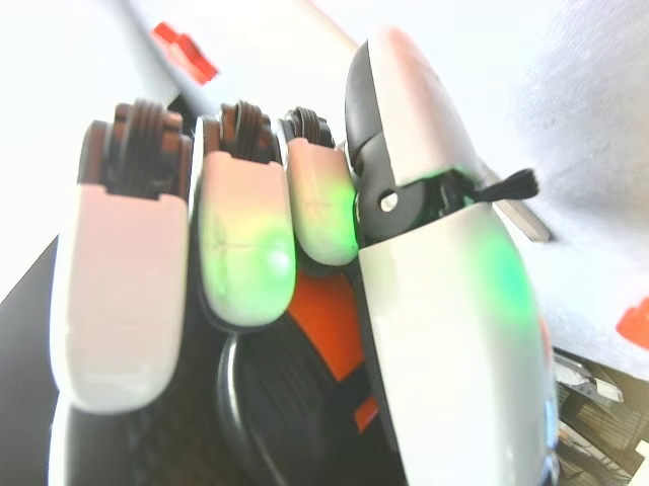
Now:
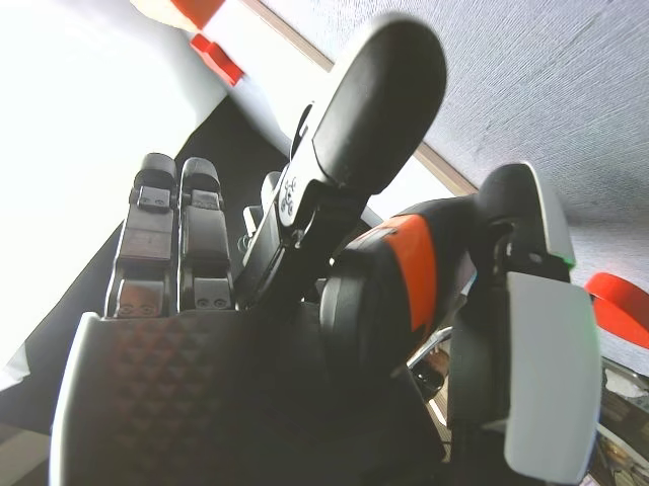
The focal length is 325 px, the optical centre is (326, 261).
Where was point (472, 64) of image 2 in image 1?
[620, 80]
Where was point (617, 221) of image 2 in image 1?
out of view
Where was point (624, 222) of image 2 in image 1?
out of view
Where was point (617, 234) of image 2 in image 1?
out of view
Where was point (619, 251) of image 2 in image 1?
out of view
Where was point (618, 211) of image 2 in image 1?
out of view
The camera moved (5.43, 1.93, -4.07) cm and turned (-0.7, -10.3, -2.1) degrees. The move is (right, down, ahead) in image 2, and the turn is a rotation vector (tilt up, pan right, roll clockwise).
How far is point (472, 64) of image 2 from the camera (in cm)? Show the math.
Match in image 1: (620, 80)
Lens distortion: too large to triangulate
Depth ≈ 11.5 cm
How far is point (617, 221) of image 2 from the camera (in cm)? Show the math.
Match in image 1: out of view, so can't triangulate
Depth ≈ 13.2 cm
